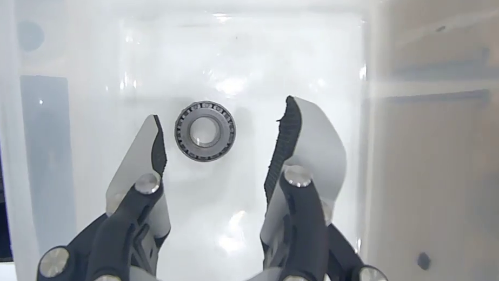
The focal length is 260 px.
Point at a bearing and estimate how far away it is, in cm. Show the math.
Pixel: (204, 132)
Edges: (204, 100), (204, 162)
Size in the image = 162 - 100 = 62 px
Real size ≈ 3.8 cm
Distance = focal length × real size / size in the image = 260 × 3.8 / 62 = 15.9 cm
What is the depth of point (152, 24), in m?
0.170
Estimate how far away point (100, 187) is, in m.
0.175
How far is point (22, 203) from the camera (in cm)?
8.0
